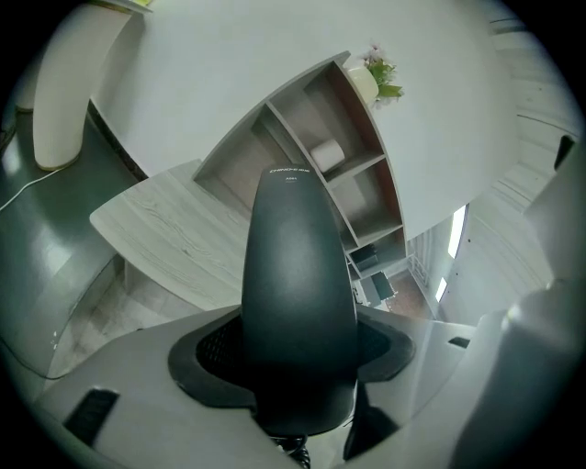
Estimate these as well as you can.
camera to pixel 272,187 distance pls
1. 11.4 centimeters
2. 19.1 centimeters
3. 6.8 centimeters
1. 11.4 centimeters

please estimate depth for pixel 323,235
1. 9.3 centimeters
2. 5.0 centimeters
1. 9.3 centimeters

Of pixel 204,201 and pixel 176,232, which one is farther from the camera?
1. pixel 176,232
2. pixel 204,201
2. pixel 204,201

